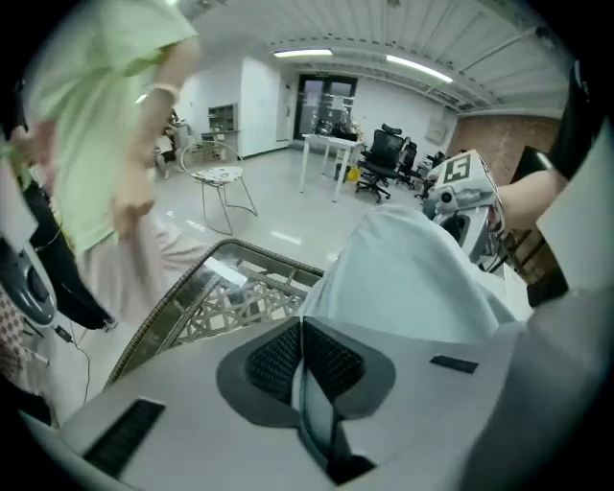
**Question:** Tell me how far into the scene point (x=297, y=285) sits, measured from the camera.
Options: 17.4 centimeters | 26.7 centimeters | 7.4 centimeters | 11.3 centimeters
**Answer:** 26.7 centimeters

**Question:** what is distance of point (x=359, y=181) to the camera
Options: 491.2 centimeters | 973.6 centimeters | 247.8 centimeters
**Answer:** 247.8 centimeters

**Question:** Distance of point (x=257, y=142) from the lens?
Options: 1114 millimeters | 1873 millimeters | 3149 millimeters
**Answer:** 3149 millimeters

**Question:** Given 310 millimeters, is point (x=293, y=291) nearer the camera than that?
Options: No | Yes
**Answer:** Yes

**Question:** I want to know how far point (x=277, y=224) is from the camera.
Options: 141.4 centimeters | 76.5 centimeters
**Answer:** 141.4 centimeters

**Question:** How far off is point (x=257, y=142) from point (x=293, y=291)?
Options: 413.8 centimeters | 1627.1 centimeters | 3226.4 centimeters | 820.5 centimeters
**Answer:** 413.8 centimeters

